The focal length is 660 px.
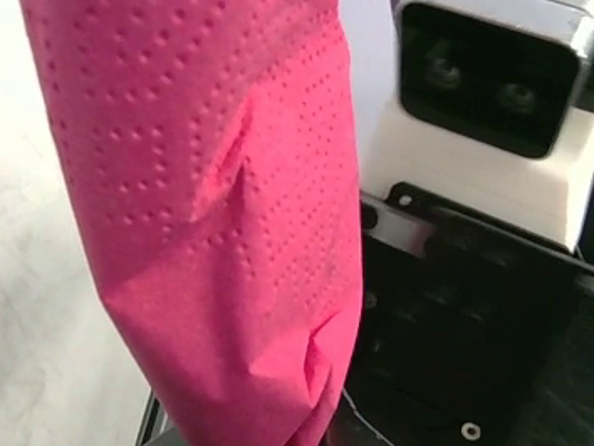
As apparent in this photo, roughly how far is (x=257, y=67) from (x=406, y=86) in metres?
0.115

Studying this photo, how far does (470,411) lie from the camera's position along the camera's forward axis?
162 mm

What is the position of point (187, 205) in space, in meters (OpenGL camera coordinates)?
(-0.011, 0.002, -0.067)

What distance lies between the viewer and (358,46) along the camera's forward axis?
26.00 inches

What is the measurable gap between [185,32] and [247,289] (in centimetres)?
2.7

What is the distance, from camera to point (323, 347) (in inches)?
3.31

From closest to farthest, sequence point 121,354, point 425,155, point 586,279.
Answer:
1. point 586,279
2. point 425,155
3. point 121,354

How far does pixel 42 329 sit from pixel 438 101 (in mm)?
301

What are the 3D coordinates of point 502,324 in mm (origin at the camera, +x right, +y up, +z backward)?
(50, -25, -159)

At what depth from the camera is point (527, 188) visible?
0.174 meters

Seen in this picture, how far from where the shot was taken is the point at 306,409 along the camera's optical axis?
8.2 cm

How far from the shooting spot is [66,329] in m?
0.405

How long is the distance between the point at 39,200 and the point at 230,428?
39.4 cm

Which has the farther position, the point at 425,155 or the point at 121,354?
the point at 121,354

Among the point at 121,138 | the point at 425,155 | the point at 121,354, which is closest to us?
the point at 121,138

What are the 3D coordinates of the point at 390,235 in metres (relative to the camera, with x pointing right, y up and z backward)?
(0.024, -0.004, -0.173)

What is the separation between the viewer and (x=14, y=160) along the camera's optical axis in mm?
435

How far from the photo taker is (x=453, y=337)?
0.538ft

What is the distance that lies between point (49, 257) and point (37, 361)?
0.245 ft

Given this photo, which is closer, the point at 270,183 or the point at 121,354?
the point at 270,183

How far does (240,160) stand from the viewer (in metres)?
0.067

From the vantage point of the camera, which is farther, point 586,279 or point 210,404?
point 586,279
